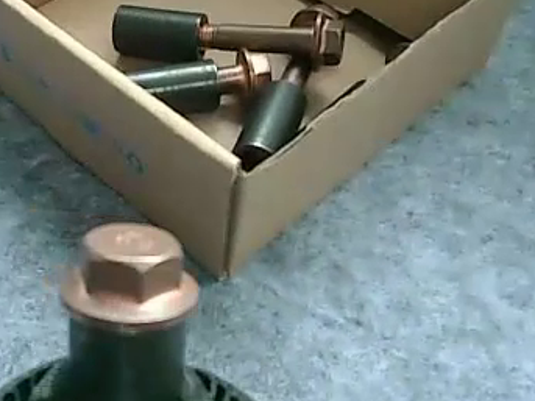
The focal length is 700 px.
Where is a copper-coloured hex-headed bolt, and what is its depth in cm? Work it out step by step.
Location: (128, 283)
Endpoints: (129, 223), (129, 330)
Size in pixels = 330 - 223 = 107 px
Physical size ≈ 1.6 cm
Depth = focal length * physical size / size in pixels = 700 * 1.6 / 107 = 10.5 cm
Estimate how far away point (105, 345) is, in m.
0.10
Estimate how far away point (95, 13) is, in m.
0.30
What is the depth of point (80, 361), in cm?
10.5
